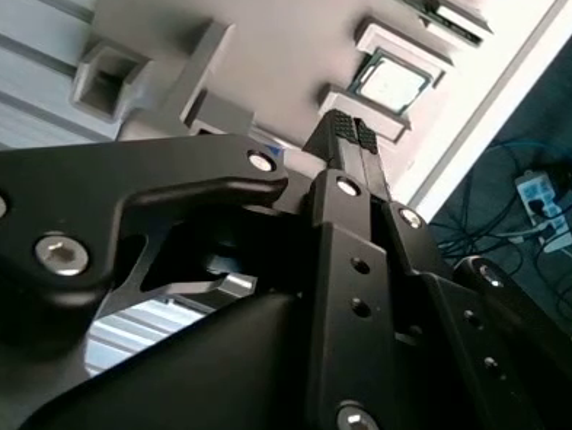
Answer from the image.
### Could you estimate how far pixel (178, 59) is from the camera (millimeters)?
I'd estimate 351 mm.

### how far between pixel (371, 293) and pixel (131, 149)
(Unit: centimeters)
Straight line: 4.7 cm.

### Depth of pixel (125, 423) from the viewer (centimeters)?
I'd say 6.2 cm.

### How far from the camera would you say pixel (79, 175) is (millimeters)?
About 87 mm.

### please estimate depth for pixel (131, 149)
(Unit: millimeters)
I'd estimate 99 mm.

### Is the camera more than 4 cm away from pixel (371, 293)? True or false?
true

